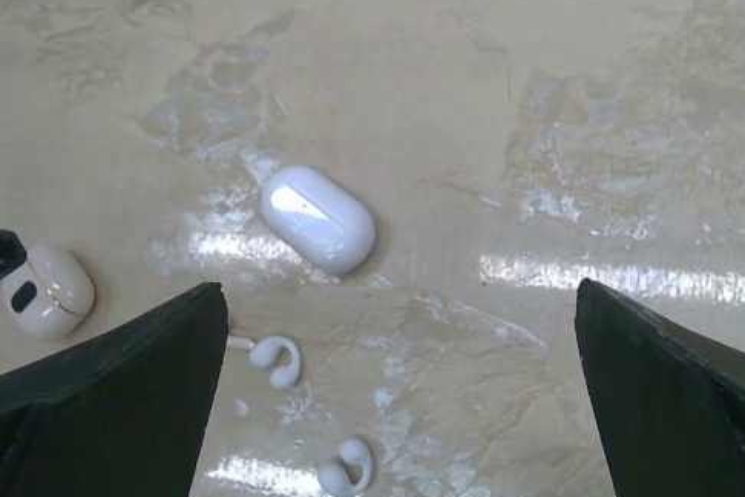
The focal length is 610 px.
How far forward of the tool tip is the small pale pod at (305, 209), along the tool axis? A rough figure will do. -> Approx. 118 mm.
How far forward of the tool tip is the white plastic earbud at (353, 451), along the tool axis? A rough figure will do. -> Approx. 18 mm.
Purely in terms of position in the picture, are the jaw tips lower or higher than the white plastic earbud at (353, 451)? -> Higher.
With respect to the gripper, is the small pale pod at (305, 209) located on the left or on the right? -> Left.
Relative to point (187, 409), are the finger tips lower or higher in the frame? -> Higher.
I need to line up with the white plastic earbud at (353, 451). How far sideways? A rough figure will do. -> 23 mm to the left.
